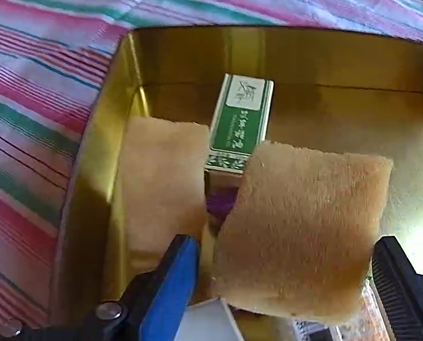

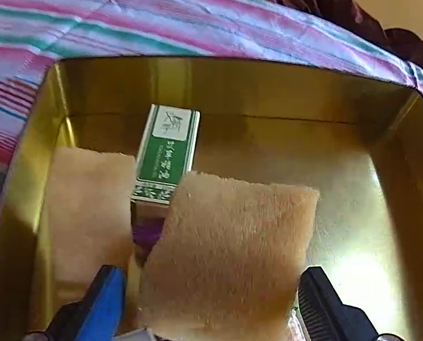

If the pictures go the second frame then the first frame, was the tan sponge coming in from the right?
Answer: No.
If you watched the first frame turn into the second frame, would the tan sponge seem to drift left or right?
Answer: Left.
